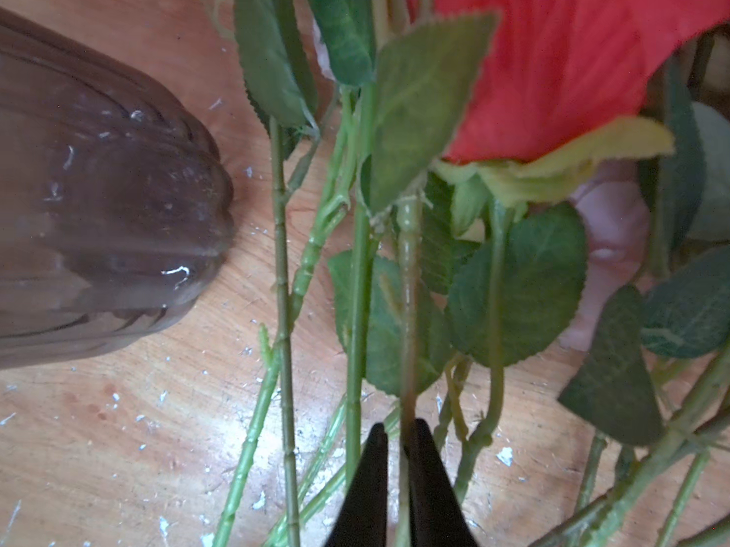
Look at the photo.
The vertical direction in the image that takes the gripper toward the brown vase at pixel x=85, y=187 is up.
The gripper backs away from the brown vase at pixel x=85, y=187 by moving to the right.
